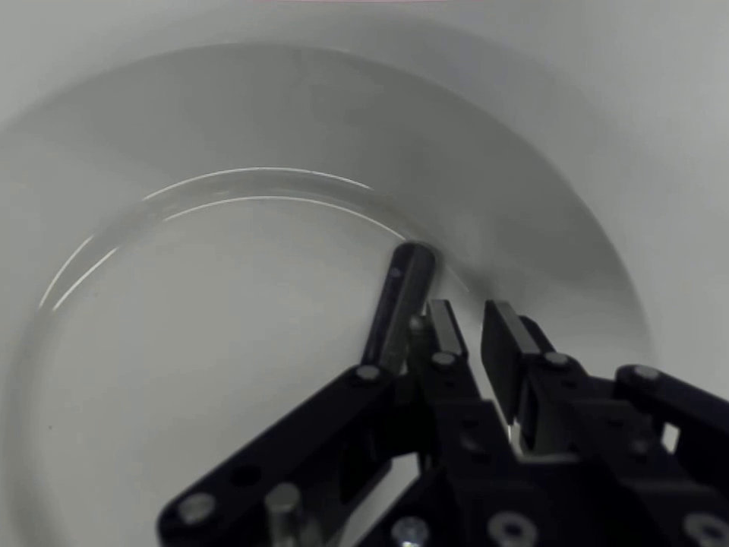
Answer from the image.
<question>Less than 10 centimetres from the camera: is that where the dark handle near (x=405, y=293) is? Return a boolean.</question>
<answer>false</answer>
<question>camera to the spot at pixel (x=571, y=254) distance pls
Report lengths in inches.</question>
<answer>7.0</answer>
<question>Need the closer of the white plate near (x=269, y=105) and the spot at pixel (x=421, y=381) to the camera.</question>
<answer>spot at pixel (x=421, y=381)</answer>
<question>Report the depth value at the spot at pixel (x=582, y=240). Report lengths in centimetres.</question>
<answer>17.5</answer>
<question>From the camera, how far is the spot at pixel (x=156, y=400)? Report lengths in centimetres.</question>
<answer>18.3</answer>
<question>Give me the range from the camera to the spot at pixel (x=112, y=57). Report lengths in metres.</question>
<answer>0.189</answer>
